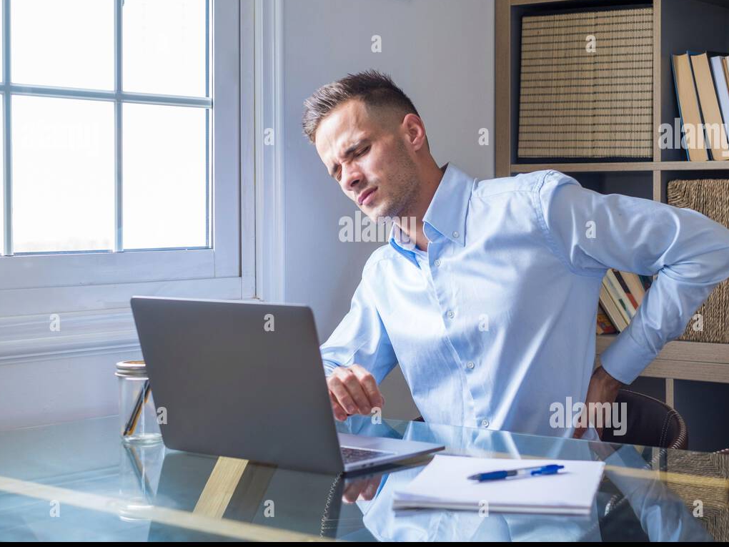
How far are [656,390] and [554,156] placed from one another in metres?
0.72

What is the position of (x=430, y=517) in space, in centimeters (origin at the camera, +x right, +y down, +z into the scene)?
(7, 25, 100)

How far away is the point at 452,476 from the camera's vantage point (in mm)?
1141

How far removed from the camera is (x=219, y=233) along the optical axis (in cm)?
210

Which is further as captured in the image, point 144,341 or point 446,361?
point 446,361

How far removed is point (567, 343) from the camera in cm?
185

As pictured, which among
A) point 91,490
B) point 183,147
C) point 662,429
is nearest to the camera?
point 91,490

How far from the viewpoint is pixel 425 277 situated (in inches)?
75.2

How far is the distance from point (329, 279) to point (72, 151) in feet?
2.21

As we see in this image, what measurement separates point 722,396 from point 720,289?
418 mm

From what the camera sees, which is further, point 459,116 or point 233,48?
point 459,116

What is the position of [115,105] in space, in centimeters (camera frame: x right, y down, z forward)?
(-49, -33, 191)

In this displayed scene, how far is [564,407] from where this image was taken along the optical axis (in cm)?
186

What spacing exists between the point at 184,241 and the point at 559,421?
851 mm

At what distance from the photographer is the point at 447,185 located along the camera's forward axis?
191 cm

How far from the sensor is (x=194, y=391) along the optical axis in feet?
4.23

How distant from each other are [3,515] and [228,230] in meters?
1.10

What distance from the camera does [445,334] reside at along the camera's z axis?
187 cm

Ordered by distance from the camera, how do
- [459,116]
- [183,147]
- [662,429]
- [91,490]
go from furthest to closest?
[459,116] > [183,147] > [662,429] > [91,490]

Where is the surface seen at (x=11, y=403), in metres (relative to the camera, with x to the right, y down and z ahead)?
(-0.61, 0.22, 1.70)

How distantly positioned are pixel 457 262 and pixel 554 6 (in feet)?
3.78

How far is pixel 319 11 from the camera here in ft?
7.24
